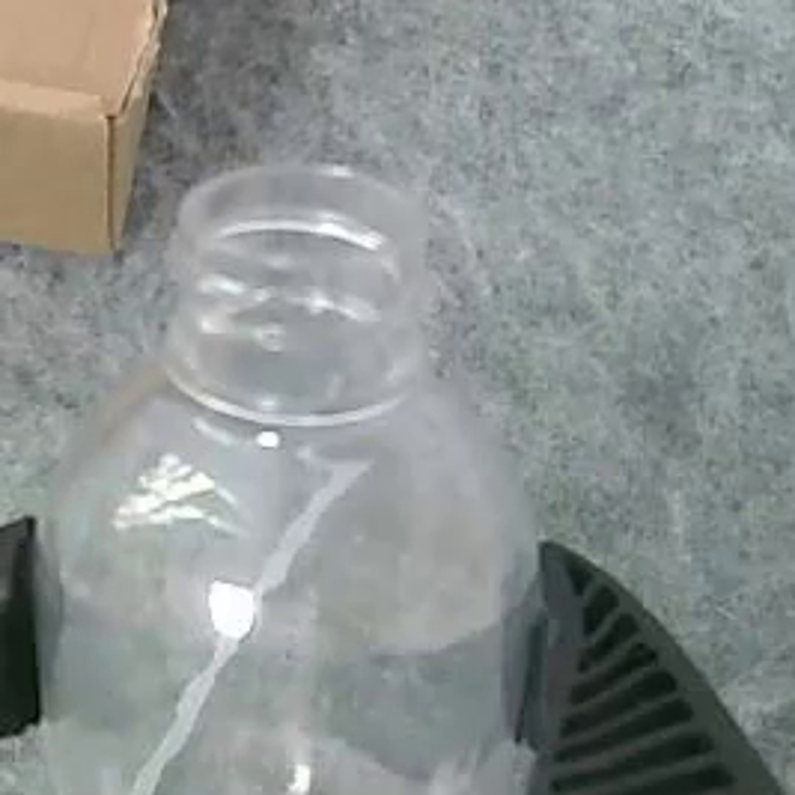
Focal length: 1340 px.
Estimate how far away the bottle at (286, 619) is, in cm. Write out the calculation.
Real size ≈ 4.6 cm
Edge pixels: (40, 619), (528, 619)
Size in pixels = 528 − 40 = 488 px
Depth = focal length × real size / size in pixels = 1340 × 4.6 / 488 = 12.6 cm
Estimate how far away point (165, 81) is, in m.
0.256
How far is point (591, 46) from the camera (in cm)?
26.3
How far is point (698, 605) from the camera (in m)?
0.228
